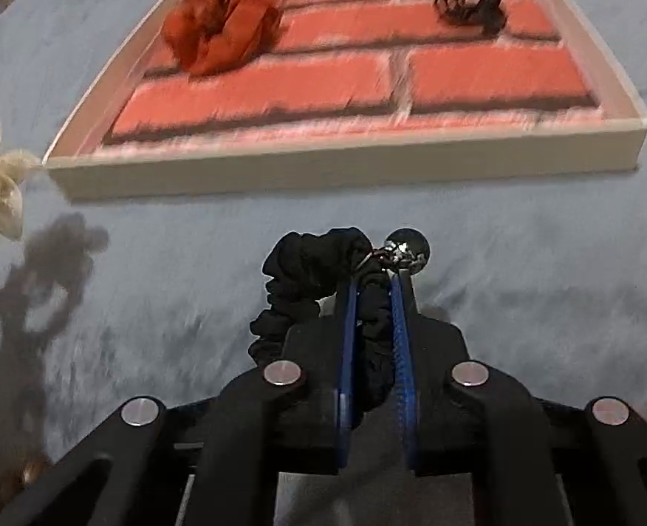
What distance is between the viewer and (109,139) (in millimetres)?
283

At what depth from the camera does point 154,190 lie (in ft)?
0.766

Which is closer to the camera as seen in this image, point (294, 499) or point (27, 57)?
point (294, 499)

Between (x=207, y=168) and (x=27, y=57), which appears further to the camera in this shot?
(x=27, y=57)

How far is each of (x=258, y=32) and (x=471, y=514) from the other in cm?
31.1

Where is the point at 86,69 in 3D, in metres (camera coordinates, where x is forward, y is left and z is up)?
(0.360, 0.229, 0.168)

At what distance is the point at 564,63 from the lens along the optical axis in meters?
0.245

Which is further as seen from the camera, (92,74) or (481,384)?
(92,74)

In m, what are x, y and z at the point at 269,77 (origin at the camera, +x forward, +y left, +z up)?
(0.288, 0.038, 0.122)

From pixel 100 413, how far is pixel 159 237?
0.094 metres

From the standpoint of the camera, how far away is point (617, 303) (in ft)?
0.529

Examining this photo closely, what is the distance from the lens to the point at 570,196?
193 millimetres

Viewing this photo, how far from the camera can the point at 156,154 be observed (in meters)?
0.213

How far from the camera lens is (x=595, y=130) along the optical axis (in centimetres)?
17.1

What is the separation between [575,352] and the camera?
0.509ft

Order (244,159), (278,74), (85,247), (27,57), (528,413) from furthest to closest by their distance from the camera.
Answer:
1. (27,57)
2. (278,74)
3. (85,247)
4. (244,159)
5. (528,413)

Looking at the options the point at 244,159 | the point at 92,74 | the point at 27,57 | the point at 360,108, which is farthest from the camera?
the point at 27,57

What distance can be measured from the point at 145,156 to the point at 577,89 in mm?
250

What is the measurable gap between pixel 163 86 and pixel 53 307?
0.602ft

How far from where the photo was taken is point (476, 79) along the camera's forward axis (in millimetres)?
252

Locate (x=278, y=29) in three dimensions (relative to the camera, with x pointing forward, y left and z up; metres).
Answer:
(0.326, 0.038, 0.181)

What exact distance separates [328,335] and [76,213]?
8.71 inches

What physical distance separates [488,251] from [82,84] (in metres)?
0.357
